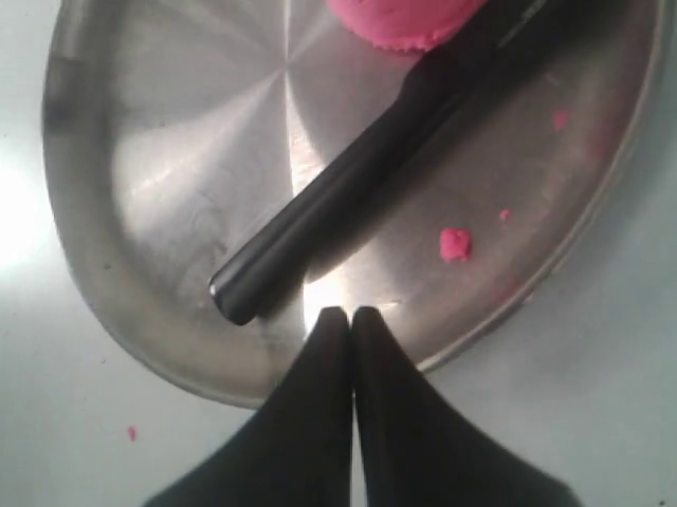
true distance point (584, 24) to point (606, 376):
4.5 inches
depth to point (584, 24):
6.9 inches
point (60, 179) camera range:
10.8 inches
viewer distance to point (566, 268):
6.8 inches
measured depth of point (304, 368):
3.7 inches
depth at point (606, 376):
6.4 inches
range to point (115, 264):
10.0 inches
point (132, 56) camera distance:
10.7 inches
